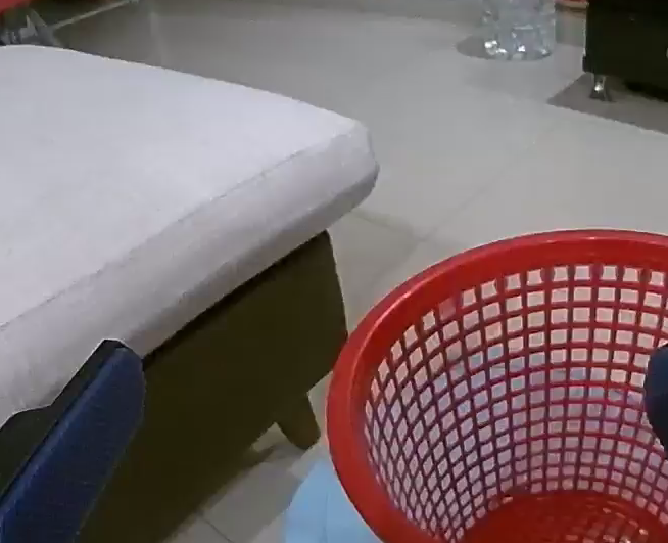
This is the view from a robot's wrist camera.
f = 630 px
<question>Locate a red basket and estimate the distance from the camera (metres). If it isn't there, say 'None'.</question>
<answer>x=593, y=415, 0.338m</answer>
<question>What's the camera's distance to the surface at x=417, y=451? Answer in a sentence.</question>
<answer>It's about 0.302m away.</answer>
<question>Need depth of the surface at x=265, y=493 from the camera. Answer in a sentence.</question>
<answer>The camera is 0.721m from the surface at x=265, y=493.</answer>
